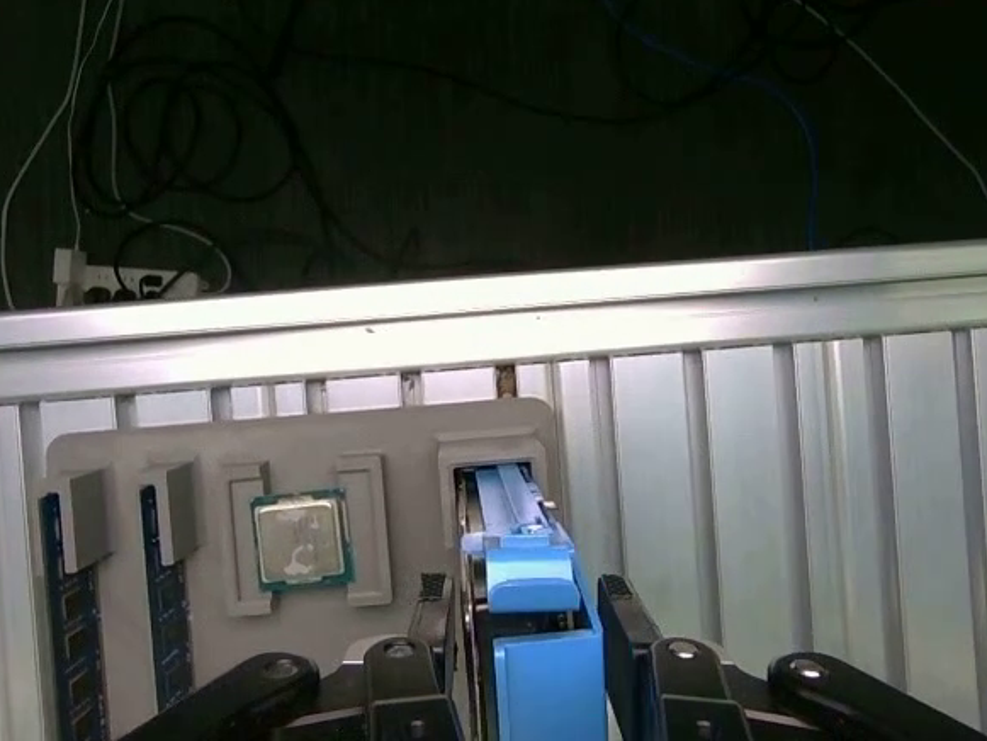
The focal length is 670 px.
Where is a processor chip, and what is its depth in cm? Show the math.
Pixel: (301, 539)
Endpoints: (255, 545), (347, 536)
Size in pixels = sqrt((347 - 255)^2 + (545 - 536)^2) = 92 px
Actual size ≈ 3.6 cm
Distance = focal length * actual size / size in pixels = 670 * 3.6 / 92 = 26.2 cm
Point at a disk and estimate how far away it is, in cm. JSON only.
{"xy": [527, 578], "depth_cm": 13.2}
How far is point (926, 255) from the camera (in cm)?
28.7
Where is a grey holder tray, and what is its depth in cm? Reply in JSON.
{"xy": [291, 454], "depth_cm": 27.2}
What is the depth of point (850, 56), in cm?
113.8
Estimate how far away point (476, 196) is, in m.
1.111
